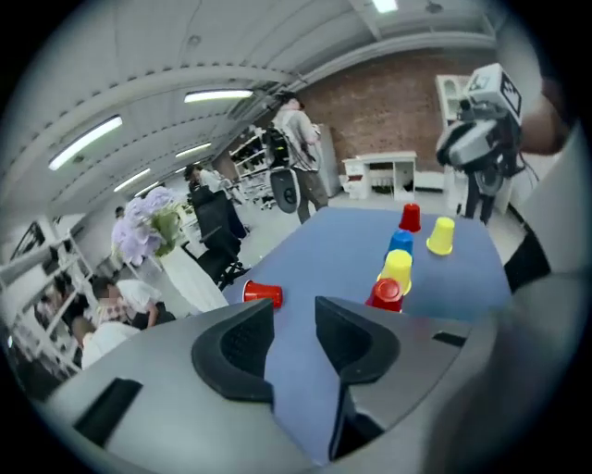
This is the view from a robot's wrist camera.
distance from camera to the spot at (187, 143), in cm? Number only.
361.8
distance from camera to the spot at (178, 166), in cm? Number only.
435.4
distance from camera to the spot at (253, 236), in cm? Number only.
246.6
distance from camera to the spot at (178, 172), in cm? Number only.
459.4
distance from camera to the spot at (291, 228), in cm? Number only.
229.3
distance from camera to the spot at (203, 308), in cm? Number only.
27.0
